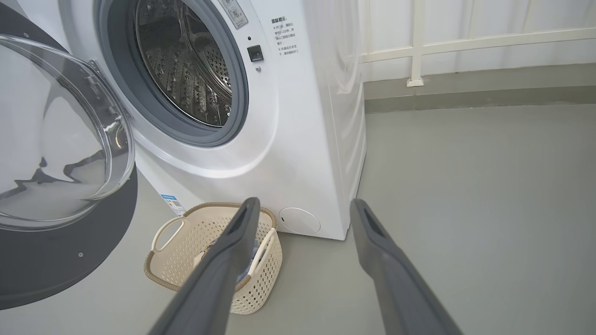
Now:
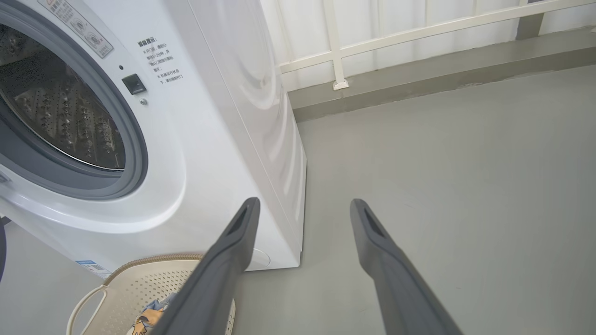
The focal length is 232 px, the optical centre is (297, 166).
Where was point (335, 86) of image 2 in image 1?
[409, 83]
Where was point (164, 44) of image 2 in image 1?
[291, 23]
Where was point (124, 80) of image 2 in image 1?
[248, 49]
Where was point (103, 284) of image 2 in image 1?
[183, 215]
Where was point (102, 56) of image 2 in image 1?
[237, 27]
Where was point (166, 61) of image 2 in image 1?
[289, 37]
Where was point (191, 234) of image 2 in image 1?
[262, 189]
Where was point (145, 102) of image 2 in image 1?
[259, 69]
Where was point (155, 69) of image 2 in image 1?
[279, 42]
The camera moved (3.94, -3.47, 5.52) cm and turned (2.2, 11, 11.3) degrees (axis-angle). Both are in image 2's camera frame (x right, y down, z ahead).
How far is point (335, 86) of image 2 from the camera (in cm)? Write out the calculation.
Match in image 1: (409, 83)
Lens distortion: small
With the camera's turn undone = (409, 83) rotated by (-2.2, -11, -11.3) degrees = (342, 83)
Shift in x = 342 - 335 = 7 px, too small to triangulate
Estimated depth ≈ 106.5 cm
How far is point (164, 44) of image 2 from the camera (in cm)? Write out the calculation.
Match in image 1: (291, 23)
Lens distortion: small
With the camera's turn undone = (291, 23) rotated by (-2.2, -11, -11.3) degrees = (219, 39)
Shift in x = 219 - 164 = 55 px
Pixels from centre = 219 - 297 = -78 px
Depth = (focal length * move right - pixels from centre * move ahead) / shift = (232 * 3.94 - (-78) * 5.52) / 55 = (914.08 - (-430.56)) / 55 = 1344.64 / 55 = 24.4 cm
